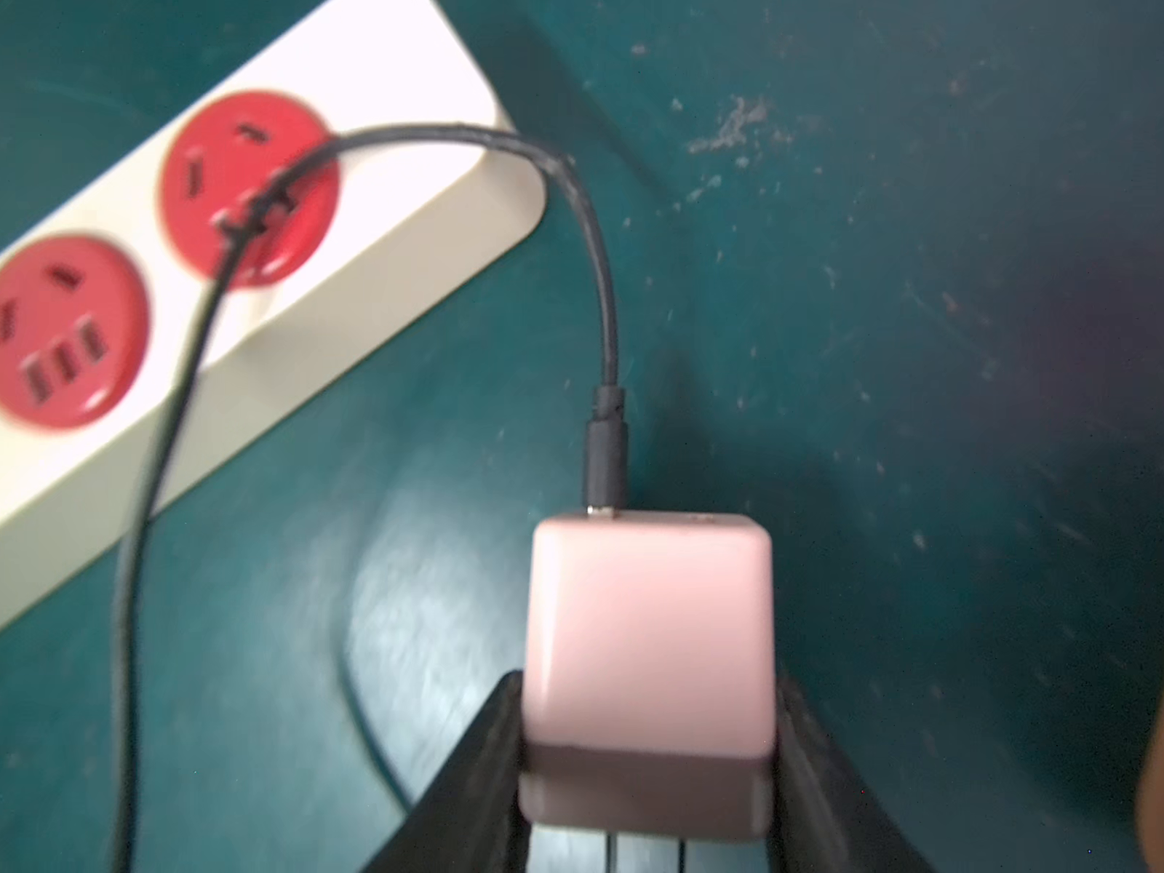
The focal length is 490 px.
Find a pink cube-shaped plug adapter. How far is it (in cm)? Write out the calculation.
Pixel: (652, 634)
Edges: (525, 669), (774, 679)
Size in the image = √((774 − 525)² + (679 − 669)²) = 249 px
Real size ≈ 4.0 cm
Depth = focal length × real size / size in the image = 490 × 4.0 / 249 = 7.9 cm
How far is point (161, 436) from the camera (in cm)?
9.5
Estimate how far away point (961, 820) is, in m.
0.102
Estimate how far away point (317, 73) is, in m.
0.096
